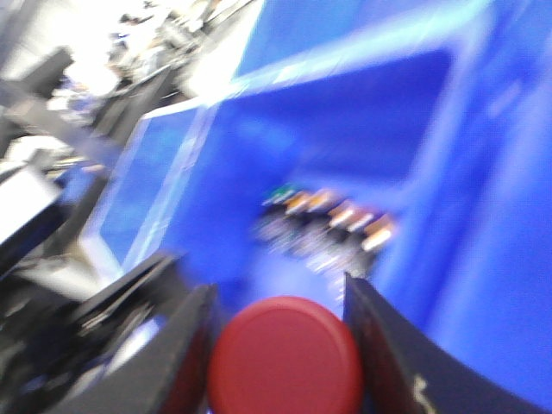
Q1. Is the crate at (362, 130) more distant from the camera than 60 centimetres? Return a boolean.
A1. False

Q2. The spot at (305, 299): less than 20 centimetres from camera? Return a boolean.
A2. True

Q3. Where along the depth axis is the spot at (103, 166), counting from the camera? Use centimetres. Round it. Number only.
A3. 98

Q4. How far away does the spot at (533, 303) sit from the point where this was shot? Use centimetres. Round it. Number only.
A4. 19

Q5. Determine the distance from the crate at (362, 130) to the spot at (533, 303). Use centimetres. Round it. Number only.
A5. 29

Q6. What distance is there between the spot at (103, 166) and the spot at (521, 313)? Use centimetres. Round it. Number only.
A6. 96

